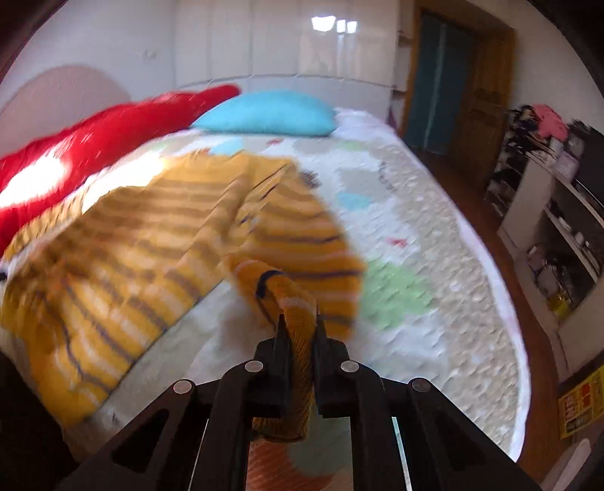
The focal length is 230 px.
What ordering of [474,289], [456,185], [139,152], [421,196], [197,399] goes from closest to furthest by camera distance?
[197,399] < [474,289] < [421,196] < [139,152] < [456,185]

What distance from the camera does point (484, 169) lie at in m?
1.673

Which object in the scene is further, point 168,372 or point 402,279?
point 402,279

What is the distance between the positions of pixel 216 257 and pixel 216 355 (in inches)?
3.72

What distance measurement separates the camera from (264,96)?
0.560 metres

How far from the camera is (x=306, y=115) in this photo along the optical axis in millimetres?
548

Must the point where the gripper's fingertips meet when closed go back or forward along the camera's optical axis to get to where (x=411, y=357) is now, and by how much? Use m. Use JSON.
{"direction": "forward", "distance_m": 0.036}

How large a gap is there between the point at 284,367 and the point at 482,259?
0.321 meters

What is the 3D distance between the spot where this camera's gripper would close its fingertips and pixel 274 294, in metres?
0.022

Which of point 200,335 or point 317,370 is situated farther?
point 200,335

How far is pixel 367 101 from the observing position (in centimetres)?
164.0

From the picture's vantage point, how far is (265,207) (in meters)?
0.263

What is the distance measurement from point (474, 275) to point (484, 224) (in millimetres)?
1705

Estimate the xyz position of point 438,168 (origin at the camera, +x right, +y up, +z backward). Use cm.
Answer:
(155.8, 101.6, -207.7)

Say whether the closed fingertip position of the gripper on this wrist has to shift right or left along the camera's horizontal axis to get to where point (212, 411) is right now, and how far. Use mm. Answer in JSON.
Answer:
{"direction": "left", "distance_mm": 26}

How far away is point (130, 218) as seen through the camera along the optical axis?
25.0 cm

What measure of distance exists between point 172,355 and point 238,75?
2352mm

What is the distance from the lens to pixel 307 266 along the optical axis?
18.9 cm

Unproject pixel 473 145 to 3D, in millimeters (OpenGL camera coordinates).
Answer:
(1994, 1303, -1832)

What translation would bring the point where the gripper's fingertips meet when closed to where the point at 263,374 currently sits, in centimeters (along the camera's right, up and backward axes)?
(-1.3, -0.2, 5.7)

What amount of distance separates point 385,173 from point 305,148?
19.4 centimetres

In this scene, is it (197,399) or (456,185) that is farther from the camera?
(456,185)

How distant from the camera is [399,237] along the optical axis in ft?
0.895

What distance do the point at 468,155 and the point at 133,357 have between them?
10.055ft

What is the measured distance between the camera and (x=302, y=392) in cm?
8.9

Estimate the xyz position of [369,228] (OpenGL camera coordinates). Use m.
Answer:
(0.091, 0.040, -0.284)

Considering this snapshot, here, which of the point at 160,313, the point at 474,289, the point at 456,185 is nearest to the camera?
the point at 160,313
